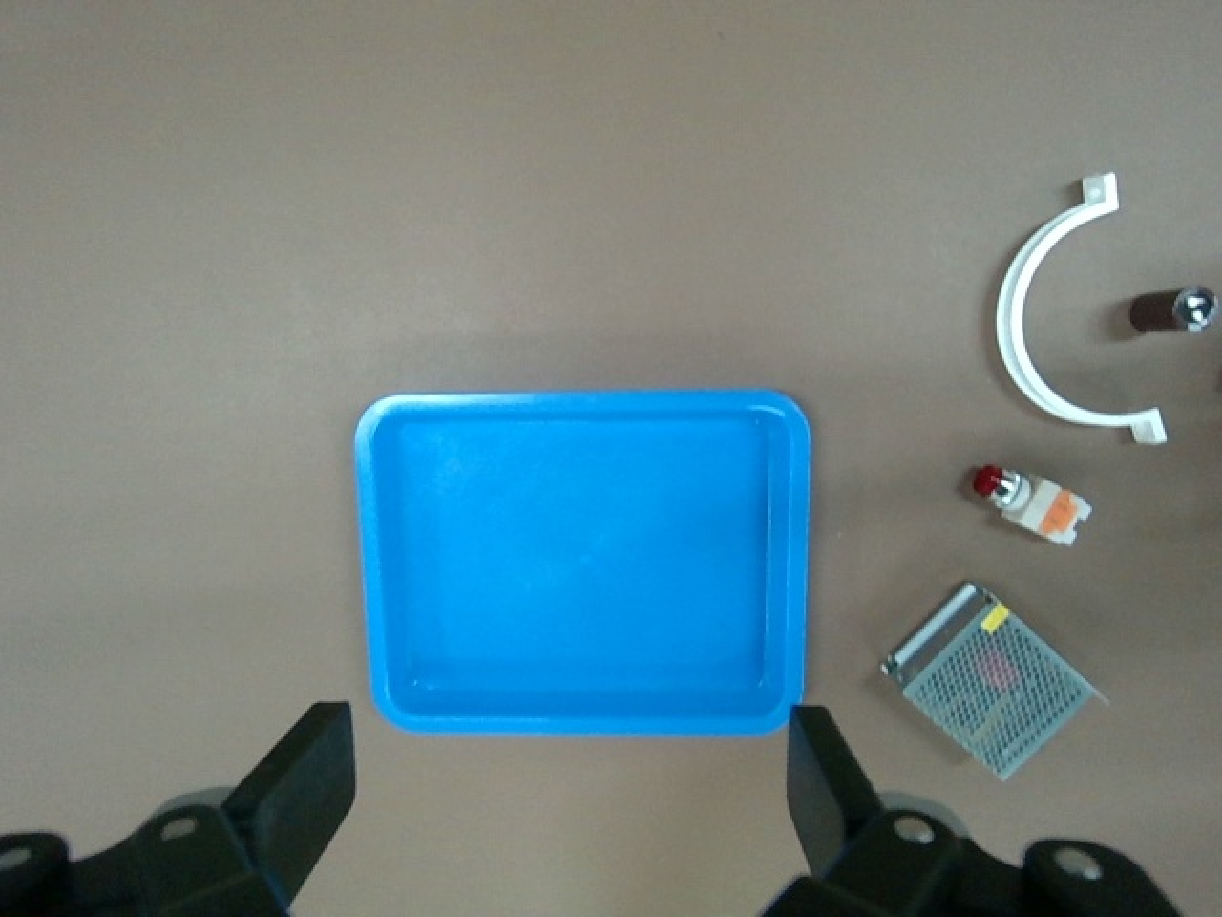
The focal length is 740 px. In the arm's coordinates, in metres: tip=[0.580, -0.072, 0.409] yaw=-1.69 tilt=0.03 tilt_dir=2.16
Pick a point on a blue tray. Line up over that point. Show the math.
Blue tray: pixel (587, 558)
Going straight down, the gripper lands at: (615, 490)
Gap right in the picture ~ -0.024 m
Gap up in the picture ~ -0.054 m
Picture right, in the arm's axes = (cos(yaw), sin(yaw)) = (cos(-1.69), sin(-1.69)) = (-0.119, -0.993)
Picture up, in the arm's axes = (-sin(yaw), cos(yaw)) = (0.993, -0.119)
Move = gap right * picture right + gap up * picture up = -0.024 * (-0.119, -0.993) + (-0.054) * (0.993, -0.119) = (-0.051, 0.030) m
New position = tip + move = (0.580, -0.072) + (-0.051, 0.030) = (0.529, -0.042) m
Distance to move = sqrt((-0.051)**2 + 0.030**2) = 0.059 m
Lined up to begin with (within 0.02 m)? 0.059 >= 0.02, so no
